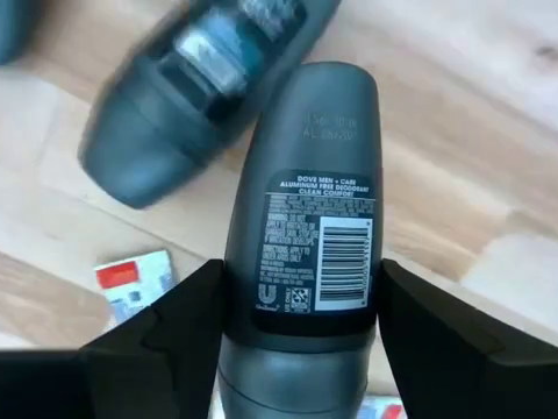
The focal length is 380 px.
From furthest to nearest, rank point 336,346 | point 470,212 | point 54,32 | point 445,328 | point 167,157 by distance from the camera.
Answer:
point 470,212 > point 54,32 > point 167,157 > point 336,346 > point 445,328

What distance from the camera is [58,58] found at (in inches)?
6.10

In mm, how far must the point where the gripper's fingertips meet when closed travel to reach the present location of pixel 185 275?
92

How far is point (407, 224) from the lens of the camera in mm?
175

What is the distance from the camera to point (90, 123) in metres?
0.163

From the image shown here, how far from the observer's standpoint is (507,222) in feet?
0.570

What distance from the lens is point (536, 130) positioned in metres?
0.161

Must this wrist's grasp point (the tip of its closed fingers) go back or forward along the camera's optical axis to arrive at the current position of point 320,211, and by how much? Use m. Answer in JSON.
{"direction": "back", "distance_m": 0.019}

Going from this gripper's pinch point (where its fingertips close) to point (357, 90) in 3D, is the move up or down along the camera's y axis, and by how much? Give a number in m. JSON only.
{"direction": "up", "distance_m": 0.049}

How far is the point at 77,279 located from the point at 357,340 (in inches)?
6.01

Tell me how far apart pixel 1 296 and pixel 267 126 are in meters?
0.181

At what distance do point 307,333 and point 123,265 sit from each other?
0.122 m

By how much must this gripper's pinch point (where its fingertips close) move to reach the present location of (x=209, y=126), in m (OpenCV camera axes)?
(-0.030, -0.048, 0.020)

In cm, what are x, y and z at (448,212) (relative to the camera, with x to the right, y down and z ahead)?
(7.6, 0.1, 17.3)

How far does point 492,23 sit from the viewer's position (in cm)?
15.0

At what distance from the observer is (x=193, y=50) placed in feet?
0.408

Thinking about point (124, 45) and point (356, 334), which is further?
point (124, 45)

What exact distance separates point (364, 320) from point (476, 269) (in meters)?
0.113

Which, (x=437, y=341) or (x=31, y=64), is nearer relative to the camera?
(x=437, y=341)

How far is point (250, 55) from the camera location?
0.126 m

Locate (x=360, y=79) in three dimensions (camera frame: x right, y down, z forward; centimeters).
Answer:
(2.1, -3.3, 9.7)

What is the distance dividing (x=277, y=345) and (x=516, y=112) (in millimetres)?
142

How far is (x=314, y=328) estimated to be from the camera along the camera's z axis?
3.48 inches

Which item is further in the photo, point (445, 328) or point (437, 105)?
point (437, 105)

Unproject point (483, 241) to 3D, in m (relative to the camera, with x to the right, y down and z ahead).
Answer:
(0.094, 0.015, 0.177)

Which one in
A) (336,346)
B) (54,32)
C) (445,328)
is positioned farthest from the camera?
(54,32)

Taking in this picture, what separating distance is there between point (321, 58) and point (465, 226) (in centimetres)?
9.9
